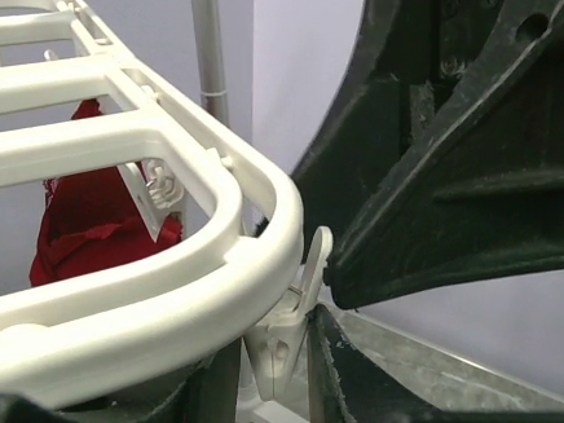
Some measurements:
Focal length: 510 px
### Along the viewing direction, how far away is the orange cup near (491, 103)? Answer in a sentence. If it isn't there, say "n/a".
n/a

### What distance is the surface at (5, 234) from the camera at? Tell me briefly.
523 millimetres.

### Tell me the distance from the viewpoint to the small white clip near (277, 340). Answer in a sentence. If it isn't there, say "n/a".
It's about 132 millimetres away.

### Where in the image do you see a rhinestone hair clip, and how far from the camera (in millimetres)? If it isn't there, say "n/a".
n/a

